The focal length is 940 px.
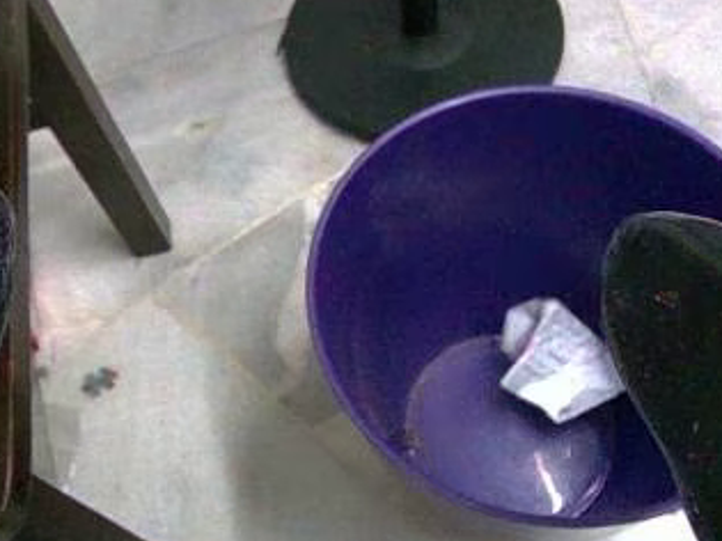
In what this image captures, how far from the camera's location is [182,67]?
99.0 centimetres

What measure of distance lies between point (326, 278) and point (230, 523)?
314 millimetres

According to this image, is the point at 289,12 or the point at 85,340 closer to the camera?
the point at 85,340

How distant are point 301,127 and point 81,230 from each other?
0.246 m

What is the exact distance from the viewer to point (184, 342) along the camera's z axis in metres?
0.859

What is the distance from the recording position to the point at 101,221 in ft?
3.010

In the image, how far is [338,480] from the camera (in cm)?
80.1

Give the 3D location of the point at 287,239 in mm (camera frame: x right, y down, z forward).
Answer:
(-72, -30, 897)

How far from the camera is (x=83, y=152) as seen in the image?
735 millimetres

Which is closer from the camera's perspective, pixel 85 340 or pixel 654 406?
pixel 654 406

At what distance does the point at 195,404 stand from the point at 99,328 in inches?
4.80

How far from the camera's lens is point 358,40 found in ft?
3.161

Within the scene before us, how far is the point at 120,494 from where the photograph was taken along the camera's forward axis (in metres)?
0.805

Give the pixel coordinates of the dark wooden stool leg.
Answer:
[69, 102]

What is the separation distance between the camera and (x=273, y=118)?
3.131 feet

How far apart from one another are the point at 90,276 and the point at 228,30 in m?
0.317

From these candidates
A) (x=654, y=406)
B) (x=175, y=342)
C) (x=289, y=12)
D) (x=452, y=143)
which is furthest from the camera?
(x=289, y=12)

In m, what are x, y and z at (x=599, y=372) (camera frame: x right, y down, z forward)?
(0.181, 0.077, 0.758)
